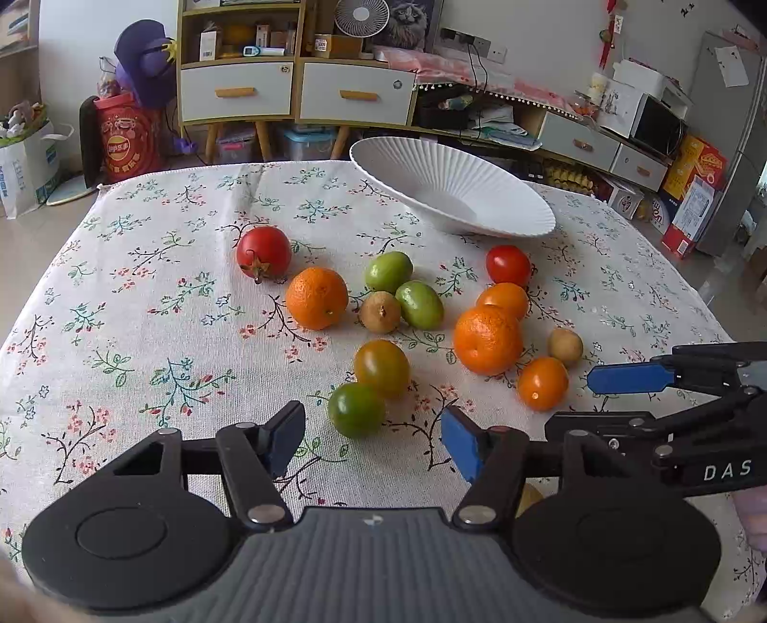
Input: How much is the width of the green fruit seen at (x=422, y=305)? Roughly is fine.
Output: 25 mm
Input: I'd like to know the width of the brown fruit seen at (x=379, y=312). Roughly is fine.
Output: 24 mm
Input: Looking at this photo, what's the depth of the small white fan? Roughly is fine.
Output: 855 mm
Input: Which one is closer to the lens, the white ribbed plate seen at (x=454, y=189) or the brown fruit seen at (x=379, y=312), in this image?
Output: the brown fruit
